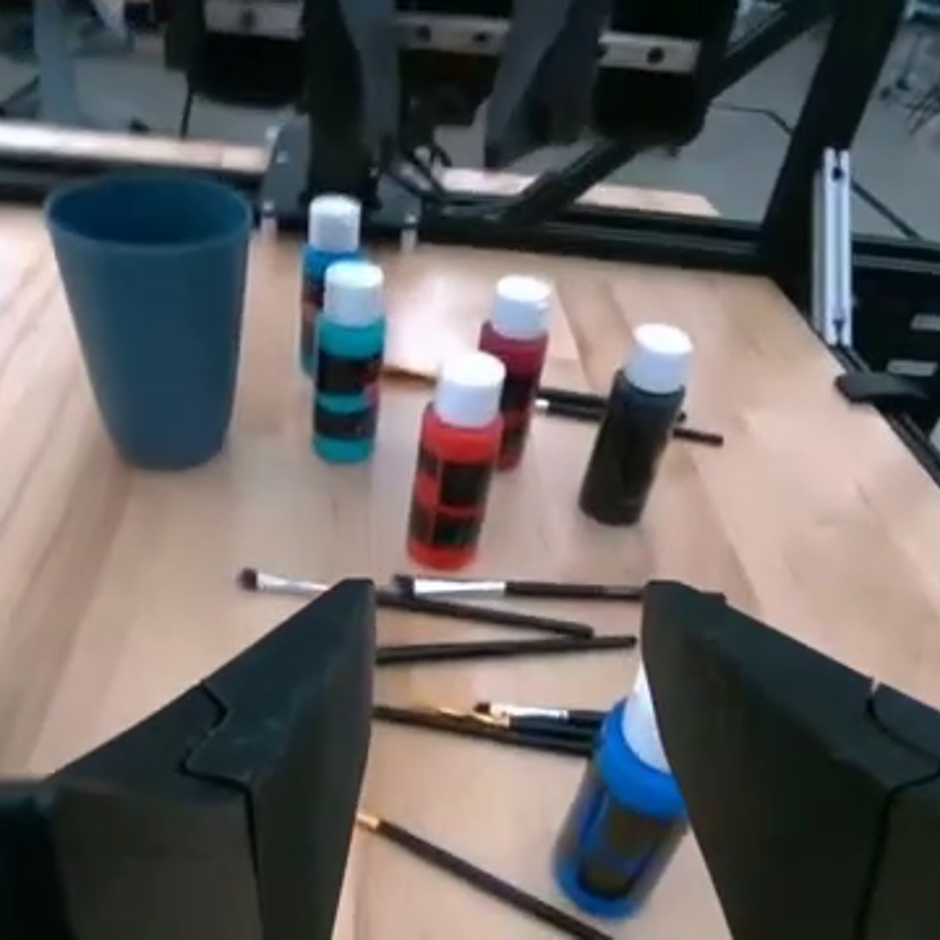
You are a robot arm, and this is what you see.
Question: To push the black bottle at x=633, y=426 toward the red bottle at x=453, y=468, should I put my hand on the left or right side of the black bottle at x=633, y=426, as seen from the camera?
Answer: Right.

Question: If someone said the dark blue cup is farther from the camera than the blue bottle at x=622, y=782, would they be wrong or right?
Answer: Right.

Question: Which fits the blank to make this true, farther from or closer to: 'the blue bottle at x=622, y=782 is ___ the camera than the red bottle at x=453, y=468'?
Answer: Closer to.

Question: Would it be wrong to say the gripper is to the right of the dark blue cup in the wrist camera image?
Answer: No.

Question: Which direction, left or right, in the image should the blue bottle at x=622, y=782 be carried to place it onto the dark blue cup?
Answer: Left.

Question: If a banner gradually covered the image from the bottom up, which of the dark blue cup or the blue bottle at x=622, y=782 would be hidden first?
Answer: The blue bottle.

